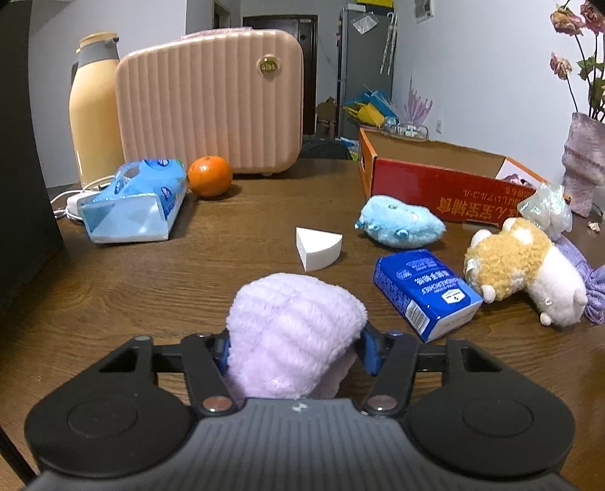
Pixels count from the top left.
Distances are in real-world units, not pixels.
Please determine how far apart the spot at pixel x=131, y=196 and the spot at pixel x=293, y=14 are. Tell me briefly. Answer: Close to 476.3 cm.
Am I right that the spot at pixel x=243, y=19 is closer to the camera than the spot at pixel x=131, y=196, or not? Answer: No
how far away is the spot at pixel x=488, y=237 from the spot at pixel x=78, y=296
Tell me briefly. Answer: Roughly 36.6 cm.
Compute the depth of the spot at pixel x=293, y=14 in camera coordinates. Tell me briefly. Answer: 326.2 cm, roughly.
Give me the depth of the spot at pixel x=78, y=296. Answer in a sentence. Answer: Its depth is about 19.9 cm.
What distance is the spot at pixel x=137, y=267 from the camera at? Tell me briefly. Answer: Estimated at 24.0 cm.
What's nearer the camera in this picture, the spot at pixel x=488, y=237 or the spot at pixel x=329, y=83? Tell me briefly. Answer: The spot at pixel x=488, y=237, I think.
